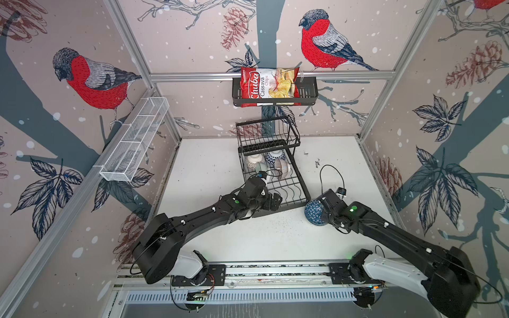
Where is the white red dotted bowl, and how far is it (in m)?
(257, 162), 1.032 m
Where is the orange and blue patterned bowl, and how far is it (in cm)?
(271, 157), 104.6 cm
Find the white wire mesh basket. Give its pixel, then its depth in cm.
(121, 163), 71.3 cm
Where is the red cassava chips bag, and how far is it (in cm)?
(255, 83), 89.0 cm
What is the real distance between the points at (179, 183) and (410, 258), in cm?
98.1
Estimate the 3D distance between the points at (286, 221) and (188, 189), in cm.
51.9
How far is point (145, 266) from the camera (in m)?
0.419
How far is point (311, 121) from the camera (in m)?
1.203
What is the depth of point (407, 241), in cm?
47.1
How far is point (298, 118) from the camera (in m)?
1.182
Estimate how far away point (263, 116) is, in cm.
116.7
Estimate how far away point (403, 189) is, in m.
0.924
